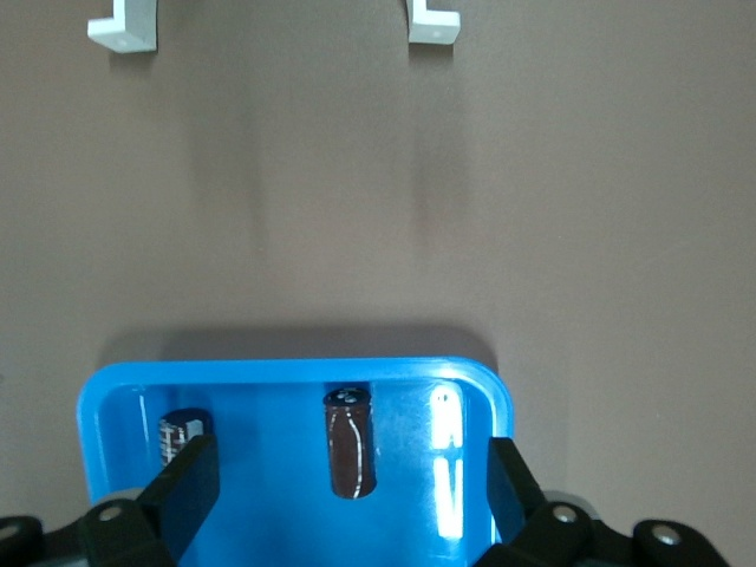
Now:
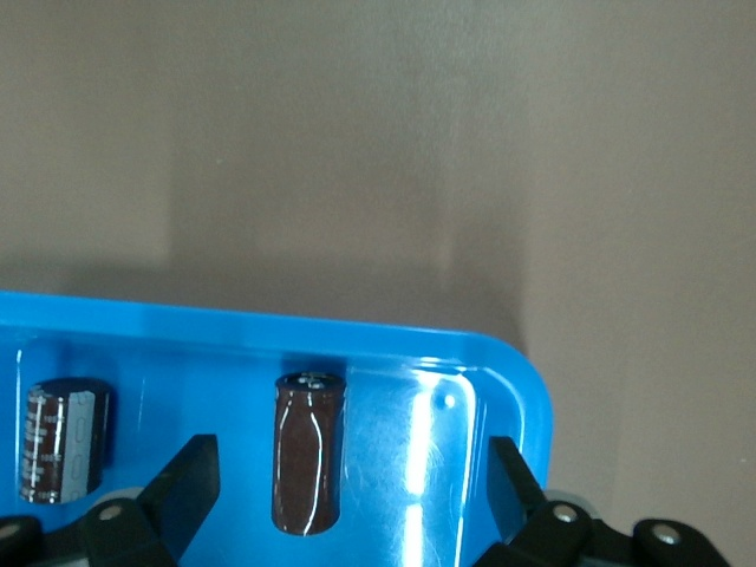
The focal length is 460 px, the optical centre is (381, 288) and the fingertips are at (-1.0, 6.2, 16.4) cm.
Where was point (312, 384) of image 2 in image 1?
[348, 399]
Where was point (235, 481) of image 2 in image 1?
[301, 466]
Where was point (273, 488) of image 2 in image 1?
[330, 470]
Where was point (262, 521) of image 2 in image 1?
[324, 492]
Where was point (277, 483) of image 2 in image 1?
[332, 467]
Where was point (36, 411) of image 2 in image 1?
[166, 437]
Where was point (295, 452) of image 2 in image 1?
[341, 446]
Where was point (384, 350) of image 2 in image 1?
[393, 373]
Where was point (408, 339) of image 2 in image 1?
[409, 365]
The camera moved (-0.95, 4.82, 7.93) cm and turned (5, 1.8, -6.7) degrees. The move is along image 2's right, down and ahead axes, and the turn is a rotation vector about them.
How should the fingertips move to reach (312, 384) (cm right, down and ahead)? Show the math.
Same point in image 1: (348, 399)
Lens distortion: small
Without the rotation = (348, 399) rotated by (-5, -1.8, 6.7) degrees = (317, 437)
Shift in y = 437 − 384 = 53 px
Pixels from centre = 437 − 288 = 149 px
Depth = (focal length × move down − pixels from centre × move ahead) ÷ shift = (460 × 4.82 − 149 × 7.93) ÷ 53 = (2217.2 − 1181.57) ÷ 53 = 1035.63 ÷ 53 = 19.5 cm
Right of the camera = (x − centre x) × depth ÷ focal length = (312 − 381) × 19.5 ÷ 460 = -2.9 cm
Down from the camera = (y − centre y) × depth ÷ focal length = (384 − 288) × 19.5 ÷ 460 = 4.1 cm
Offset = (right, down, depth) − fingertips = (-2.9, 4.1, 19.5) − (-1.0, 6.2, 16.4) = (-1.9, -2.1, 3.1) cm
Between the fingers? no
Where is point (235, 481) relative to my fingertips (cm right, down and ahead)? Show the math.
Same point in image 1: (301, 466)
Lens distortion: small
Without the rotation = (301, 466) rotated by (-5, -1.8, 6.7) degrees = (259, 503)
Shift in x = 259 − 235 = 24 px
Pixels from centre = 259 − 381 = -122 px
Depth = (focal length × move right − pixels from centre × move ahead) ÷ shift = (460 × (-0.95) − (-122) × 7.93) ÷ 24 = (-437 − (-967.46)) ÷ 24 = 530.46 ÷ 24 = 22.1 cm
Right of the camera ≈ -7.1 cm
Down from the camera ≈ 9.4 cm
Offset = (right, down, depth) − fingertips = (-7.1, 9.4, 22.1) − (-1.0, 6.2, 16.4) = (-6.1, 3.2, 5.7) cm
Between the fingers? no
